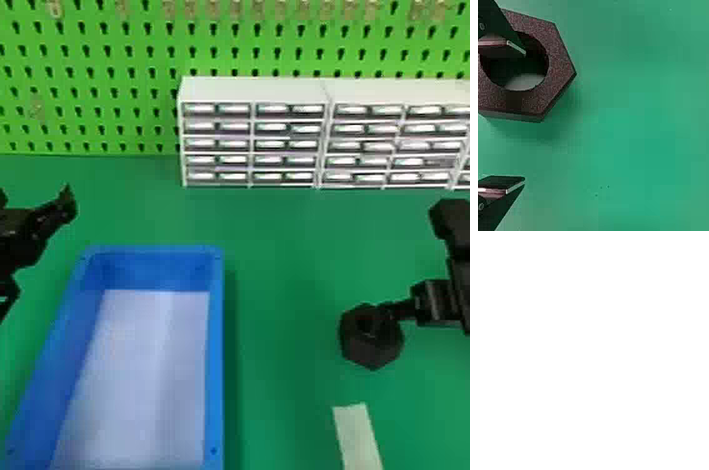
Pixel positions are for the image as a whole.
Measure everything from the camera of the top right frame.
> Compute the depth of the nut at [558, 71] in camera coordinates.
191mm.
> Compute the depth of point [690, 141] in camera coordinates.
272mm.
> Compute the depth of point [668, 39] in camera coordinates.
287mm.
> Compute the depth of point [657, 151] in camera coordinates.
256mm.
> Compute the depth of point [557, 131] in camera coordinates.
231mm.
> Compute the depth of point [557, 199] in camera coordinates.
220mm.
